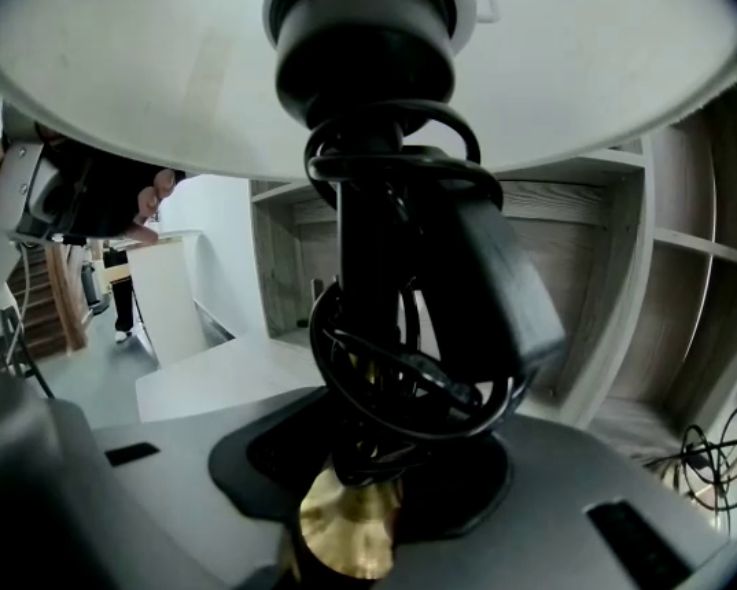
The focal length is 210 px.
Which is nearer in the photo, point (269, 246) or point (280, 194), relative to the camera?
point (280, 194)

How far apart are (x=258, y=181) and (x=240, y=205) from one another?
41.4 cm

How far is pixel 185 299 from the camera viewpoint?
29.38 inches

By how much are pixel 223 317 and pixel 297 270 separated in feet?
3.214

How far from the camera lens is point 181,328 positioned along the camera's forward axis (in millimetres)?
734

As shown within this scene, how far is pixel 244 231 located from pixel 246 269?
0.523 ft

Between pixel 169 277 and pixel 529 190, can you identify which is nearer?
pixel 529 190

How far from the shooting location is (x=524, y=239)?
0.250 metres

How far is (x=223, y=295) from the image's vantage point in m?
1.017

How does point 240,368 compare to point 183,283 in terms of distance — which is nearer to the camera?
point 240,368

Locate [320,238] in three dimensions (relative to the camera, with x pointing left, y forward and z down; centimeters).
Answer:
(10.9, 45.4, -13.0)

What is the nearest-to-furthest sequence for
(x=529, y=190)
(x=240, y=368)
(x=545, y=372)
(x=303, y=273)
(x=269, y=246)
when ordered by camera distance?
(x=529, y=190), (x=545, y=372), (x=240, y=368), (x=269, y=246), (x=303, y=273)

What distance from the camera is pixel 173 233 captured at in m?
0.615

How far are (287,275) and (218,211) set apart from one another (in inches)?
27.36

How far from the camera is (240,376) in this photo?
322 mm

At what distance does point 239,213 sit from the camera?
0.695m

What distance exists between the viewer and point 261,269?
414 millimetres

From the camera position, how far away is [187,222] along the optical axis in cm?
115.7

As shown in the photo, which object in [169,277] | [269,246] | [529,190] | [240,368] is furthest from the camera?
[169,277]

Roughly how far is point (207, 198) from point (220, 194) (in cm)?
20.1

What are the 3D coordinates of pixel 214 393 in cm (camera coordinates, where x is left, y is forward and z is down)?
(25.0, 27.5, 16.4)

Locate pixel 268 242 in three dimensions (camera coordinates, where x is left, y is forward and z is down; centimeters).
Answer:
(21.8, 41.5, -11.5)

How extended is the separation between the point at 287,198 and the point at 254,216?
8.6cm
